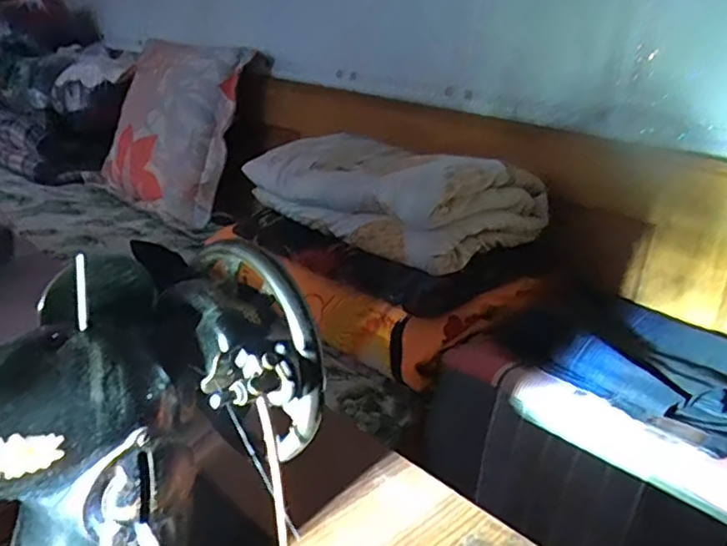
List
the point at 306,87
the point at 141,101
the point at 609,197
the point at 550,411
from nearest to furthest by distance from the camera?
the point at 550,411, the point at 609,197, the point at 306,87, the point at 141,101

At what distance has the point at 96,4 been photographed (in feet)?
6.392

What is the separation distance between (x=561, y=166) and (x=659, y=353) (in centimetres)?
36.1

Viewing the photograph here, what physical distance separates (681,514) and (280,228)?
707 mm

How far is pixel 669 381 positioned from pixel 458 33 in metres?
0.727

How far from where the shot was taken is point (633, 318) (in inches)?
35.92

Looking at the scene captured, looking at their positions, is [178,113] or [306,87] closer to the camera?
[306,87]

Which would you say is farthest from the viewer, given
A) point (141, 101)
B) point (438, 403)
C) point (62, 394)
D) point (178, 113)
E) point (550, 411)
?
point (141, 101)

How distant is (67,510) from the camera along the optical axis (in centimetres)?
28.6

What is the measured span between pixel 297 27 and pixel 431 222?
89.9cm

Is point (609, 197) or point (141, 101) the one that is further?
point (141, 101)

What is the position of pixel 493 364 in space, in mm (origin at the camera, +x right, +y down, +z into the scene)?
(178, 125, 843)

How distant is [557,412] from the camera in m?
0.744

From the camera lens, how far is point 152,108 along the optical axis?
5.119 ft

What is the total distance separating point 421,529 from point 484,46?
0.893 meters

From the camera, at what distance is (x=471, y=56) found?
113.1cm

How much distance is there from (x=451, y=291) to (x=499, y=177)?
0.637 feet

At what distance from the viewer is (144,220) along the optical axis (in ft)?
4.721

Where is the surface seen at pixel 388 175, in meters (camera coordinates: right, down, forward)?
(0.034, -0.131, 0.829)

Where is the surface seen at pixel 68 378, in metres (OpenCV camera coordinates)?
(-0.132, 0.047, 0.276)

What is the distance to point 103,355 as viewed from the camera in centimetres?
28.7

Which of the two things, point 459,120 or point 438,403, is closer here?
point 438,403

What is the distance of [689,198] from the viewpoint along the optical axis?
932 millimetres
